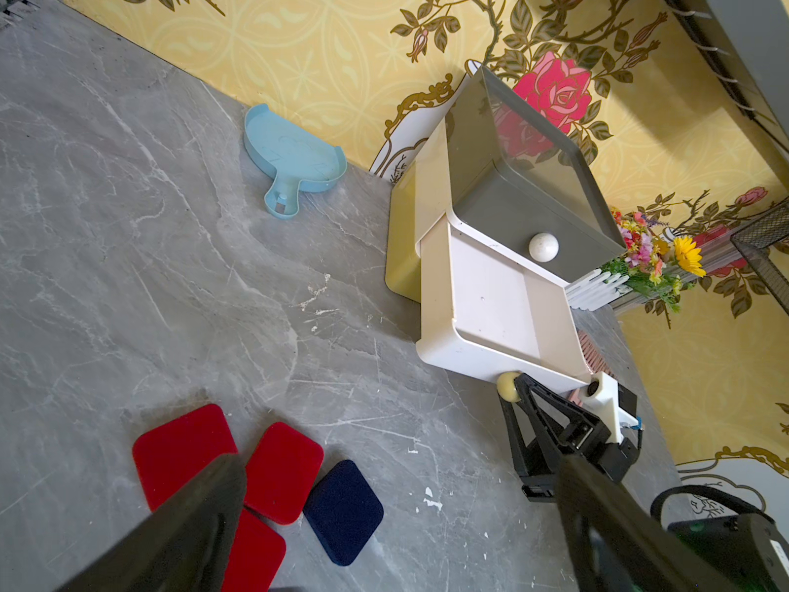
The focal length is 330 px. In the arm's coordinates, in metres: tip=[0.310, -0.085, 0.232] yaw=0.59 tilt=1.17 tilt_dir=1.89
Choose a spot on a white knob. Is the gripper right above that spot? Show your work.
White knob: at (544, 245)
Going straight down, the gripper lands at: (242, 515)
Error right in the image ≈ 0.211 m
Error up in the image ≈ 0.218 m
Image right, in the arm's axes = (cos(yaw), sin(yaw)) = (cos(0.59), sin(0.59)) = (0.831, 0.556)
Image up, in the arm's axes = (-sin(yaw), cos(yaw)) = (-0.556, 0.831)
Move = error right × image right + error up × image up = 0.211 × (0.831, 0.556) + 0.218 × (-0.556, 0.831) = (0.054, 0.298) m
Target = tip + move = (0.310, -0.085) + (0.054, 0.298) = (0.364, 0.213) m
Distance to move = √(0.054² + 0.298²) = 0.303 m
Lined up (within 0.02 m)? 0.303 ≥ 0.02, so no
